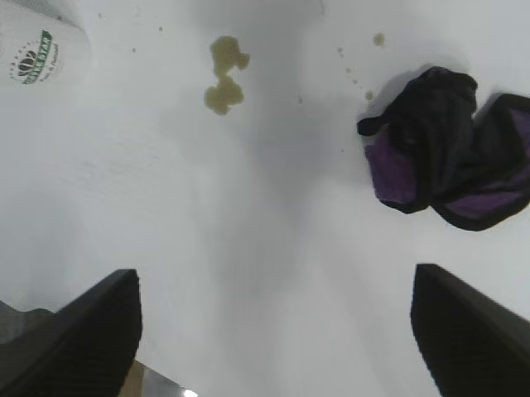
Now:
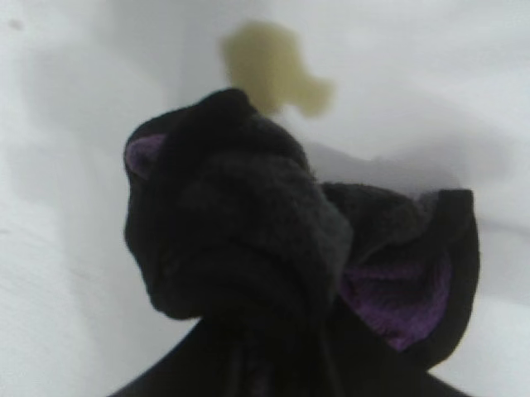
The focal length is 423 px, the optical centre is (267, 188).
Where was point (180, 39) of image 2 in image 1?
[193, 47]
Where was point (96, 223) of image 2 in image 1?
[161, 133]
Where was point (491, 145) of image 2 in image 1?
[302, 71]
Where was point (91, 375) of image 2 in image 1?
[159, 210]
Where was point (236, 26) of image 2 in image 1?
[213, 39]
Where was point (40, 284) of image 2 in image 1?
[137, 168]
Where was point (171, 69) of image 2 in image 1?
[190, 59]
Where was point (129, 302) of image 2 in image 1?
[176, 168]
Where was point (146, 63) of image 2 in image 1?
[181, 58]
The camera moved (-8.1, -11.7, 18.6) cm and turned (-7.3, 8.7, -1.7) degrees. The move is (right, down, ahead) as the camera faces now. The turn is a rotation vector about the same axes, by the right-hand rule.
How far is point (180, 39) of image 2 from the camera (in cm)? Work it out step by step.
Match in image 1: (193, 47)
Lens distortion: small
Corrected for the turn = (193, 47) rotated by (7.3, -8.7, 1.7) degrees = (124, -27)
Disparity in y = -27 - 39 = -66 px
Pixels from centre = -27 - 188 = -215 px
Depth = (focal length * move down - pixels from centre * move ahead) / disparity = (423 * (-11.7) - (-215) * 18.6) / (-66) = (-4949.1 - (-3999)) / (-66) = -950.1 / (-66) = 14.4 cm
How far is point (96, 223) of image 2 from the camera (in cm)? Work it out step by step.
Match in image 1: (161, 133)
Lens distortion: small
Corrected for the turn = (161, 133) rotated by (7.3, -8.7, 1.7) degrees = (88, 68)
Disparity in y = 68 - 223 = -155 px
Pixels from centre = 68 - 188 = -120 px
Depth = (focal length * move down - pixels from centre * move ahead) / disparity = (423 * (-11.7) - (-120) * 18.6) / (-155) = (-4949.1 - (-2232)) / (-155) = -2717.1 / (-155) = 17.5 cm
